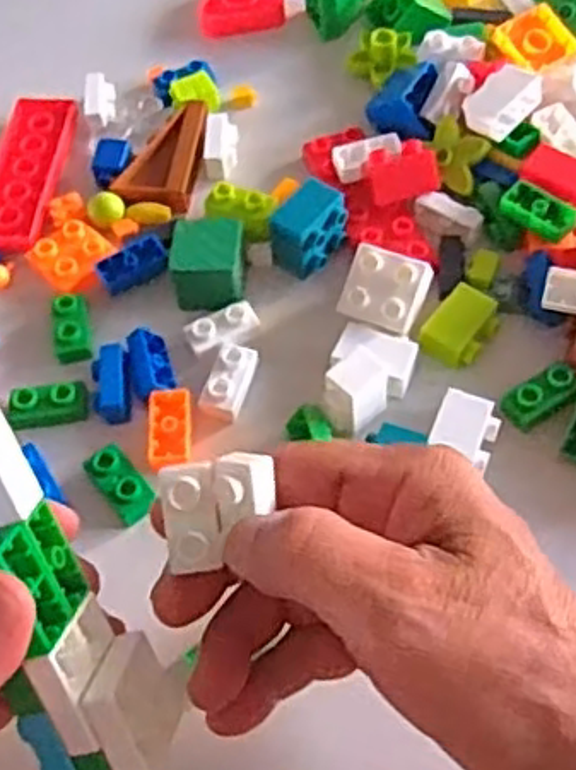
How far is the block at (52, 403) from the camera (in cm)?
40.7
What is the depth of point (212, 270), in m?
0.417
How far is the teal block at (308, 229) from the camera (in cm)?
43.8
